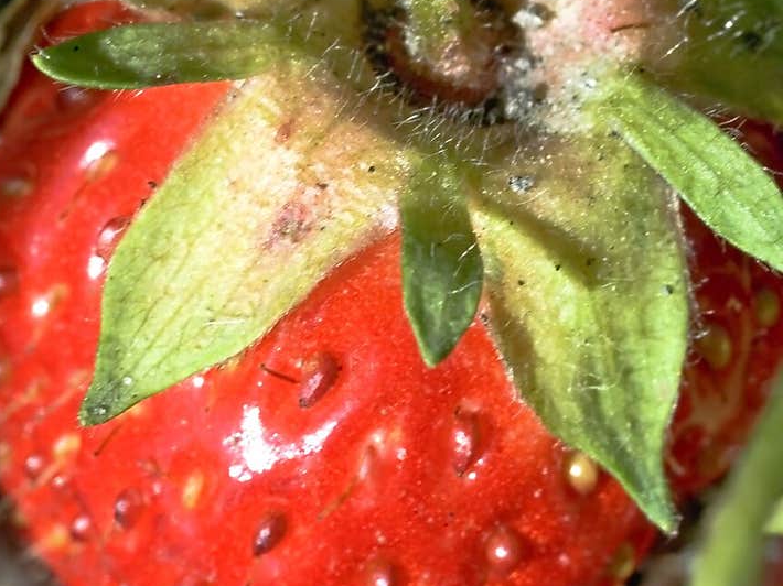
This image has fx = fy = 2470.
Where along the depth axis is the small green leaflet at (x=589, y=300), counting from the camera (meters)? 0.083m.
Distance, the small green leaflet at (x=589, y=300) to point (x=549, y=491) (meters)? 0.008m.
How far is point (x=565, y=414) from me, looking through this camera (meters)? 0.083m.
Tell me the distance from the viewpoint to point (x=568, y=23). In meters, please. 0.086m.
